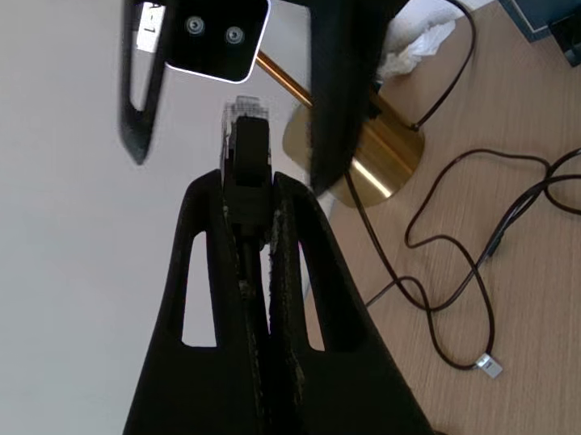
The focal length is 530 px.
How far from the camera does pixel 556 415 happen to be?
361 millimetres

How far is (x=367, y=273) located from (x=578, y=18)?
30.5 centimetres

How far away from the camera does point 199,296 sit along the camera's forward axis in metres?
0.511

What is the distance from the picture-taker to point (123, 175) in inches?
18.81

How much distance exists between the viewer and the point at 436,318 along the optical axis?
1.522ft

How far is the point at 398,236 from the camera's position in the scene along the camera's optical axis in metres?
0.551

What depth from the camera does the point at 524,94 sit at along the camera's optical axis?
1.805 feet

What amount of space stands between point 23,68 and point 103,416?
1.011ft

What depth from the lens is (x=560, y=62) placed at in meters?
0.543

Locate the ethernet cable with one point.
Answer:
[246,149]

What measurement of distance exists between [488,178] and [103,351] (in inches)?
14.77

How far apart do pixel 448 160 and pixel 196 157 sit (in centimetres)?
25.4

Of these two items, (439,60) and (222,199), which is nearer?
(222,199)

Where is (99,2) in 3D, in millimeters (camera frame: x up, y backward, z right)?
(218, -505, -191)

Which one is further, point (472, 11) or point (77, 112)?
point (472, 11)

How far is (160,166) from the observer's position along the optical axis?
20.02 inches

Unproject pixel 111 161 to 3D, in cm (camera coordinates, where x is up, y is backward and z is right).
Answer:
(5.3, -47.3, -16.7)

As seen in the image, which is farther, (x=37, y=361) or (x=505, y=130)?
(x=505, y=130)
